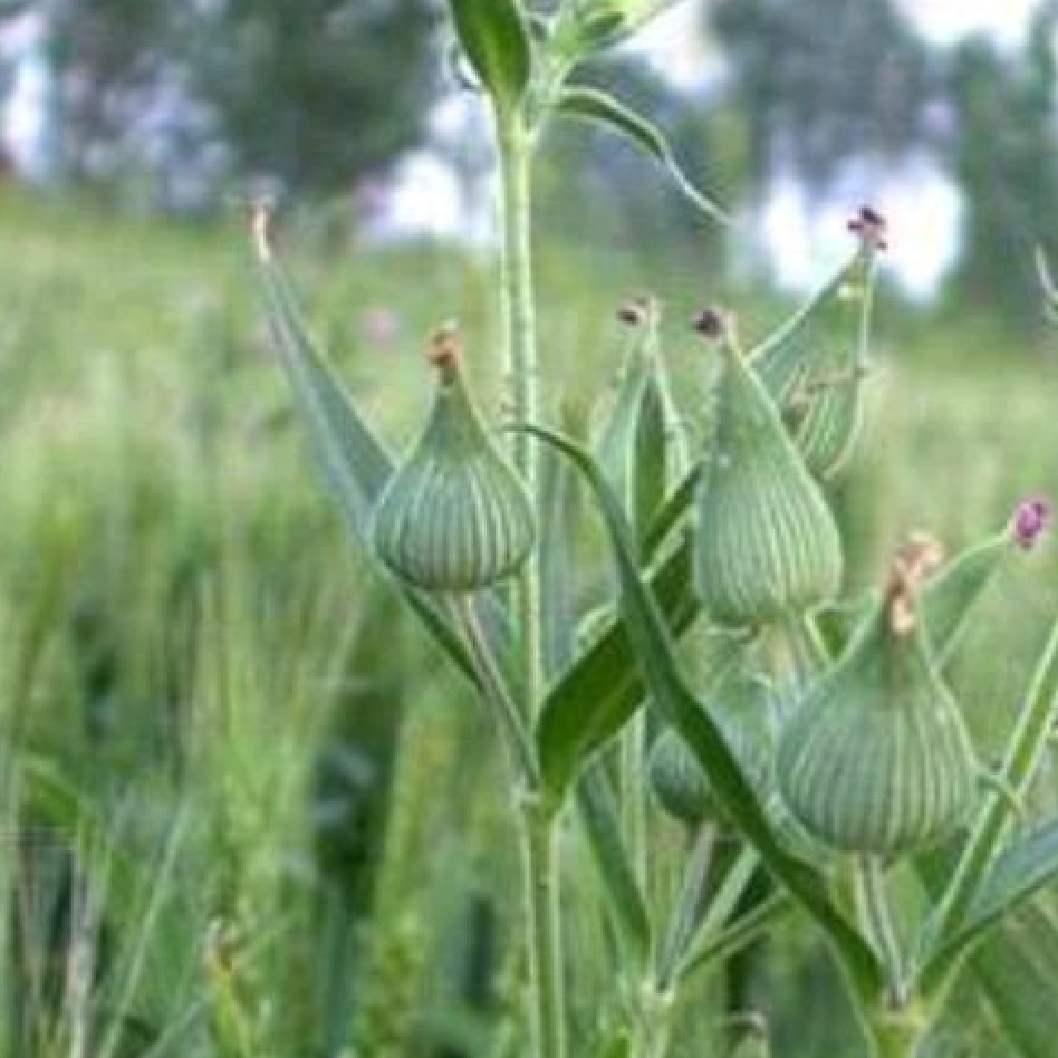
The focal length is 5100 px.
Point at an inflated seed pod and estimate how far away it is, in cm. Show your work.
Position in the image: (880, 733)
Endpoints: (867, 855), (914, 536)
Size in pixels = sqrt((914 - 867)^2 + (855 - 536)^2) = 322 px
Real size ≈ 2.5 cm
Depth = focal length * real size / size in pixels = 5100 * 2.5 / 322 = 39.6 cm
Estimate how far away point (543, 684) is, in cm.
43.8
